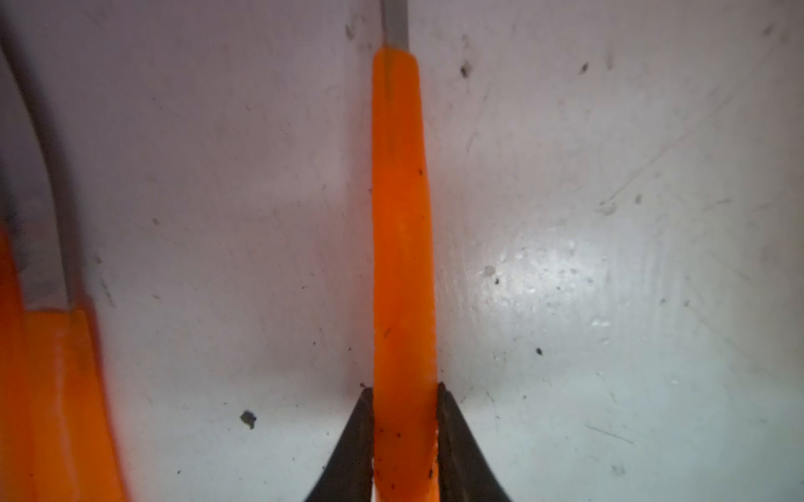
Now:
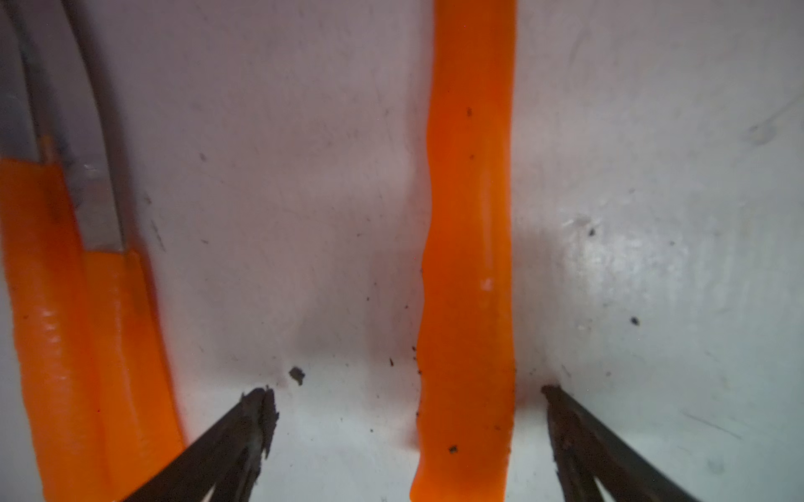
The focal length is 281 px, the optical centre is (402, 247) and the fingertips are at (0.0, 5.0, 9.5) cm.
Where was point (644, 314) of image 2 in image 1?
[545, 345]
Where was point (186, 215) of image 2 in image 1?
[137, 273]
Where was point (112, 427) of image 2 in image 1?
[45, 493]
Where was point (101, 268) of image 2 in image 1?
[43, 328]
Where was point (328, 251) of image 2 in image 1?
[275, 302]
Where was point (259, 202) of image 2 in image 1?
[210, 260]
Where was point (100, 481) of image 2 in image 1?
out of view
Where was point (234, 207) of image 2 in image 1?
[186, 265]
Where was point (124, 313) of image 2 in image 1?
[66, 372]
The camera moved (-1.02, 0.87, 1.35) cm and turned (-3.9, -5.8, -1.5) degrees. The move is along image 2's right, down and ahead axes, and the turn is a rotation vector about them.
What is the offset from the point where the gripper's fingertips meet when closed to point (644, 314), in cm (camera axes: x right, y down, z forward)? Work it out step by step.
Match in image 1: (545, 345)
Lens distortion: small
Corrected for the turn = (545, 345) rotated by (3.9, 5.8, 1.5) degrees = (577, 333)
Shift in x = 577 - 644 = -67 px
Pixels from centre = 577 - 402 = 175 px
Depth = (focal length * move right - pixels from centre * move ahead) / shift = (281 * (-1.02) - 175 * 1.35) / (-67) = (-286.62 - 236.25) / (-67) = -522.87 / (-67) = 7.8 cm
Right of the camera = (x - centre x) * depth / focal length = (644 - 402) * 7.8 / 281 = 6.7 cm
Down from the camera = (y - centre y) * depth / focal length = (314 - 247) * 7.8 / 281 = 1.9 cm
Offset = (right, down, depth) - fingertips = (6.7, 1.9, 7.8) - (0.0, 5.0, 9.5) = (6.7, -3.1, -1.7) cm
Between the fingers? no
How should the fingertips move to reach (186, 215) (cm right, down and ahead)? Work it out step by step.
Match in image 1: (137, 273)
Lens distortion: small, but non-square pixels can throw off triangulation
Depth ~ 8.8 cm
Right of the camera = (x - centre x) * depth / focal length = (186 - 402) * 8.8 / 281 = -6.8 cm
Down from the camera = (y - centre y) * depth / focal length = (215 - 247) * 8.8 / 281 = -1.0 cm
Offset = (right, down, depth) - fingertips = (-6.8, -1.0, 8.8) - (0.0, 5.0, 9.5) = (-6.8, -6.0, -0.7) cm
Between the fingers? no
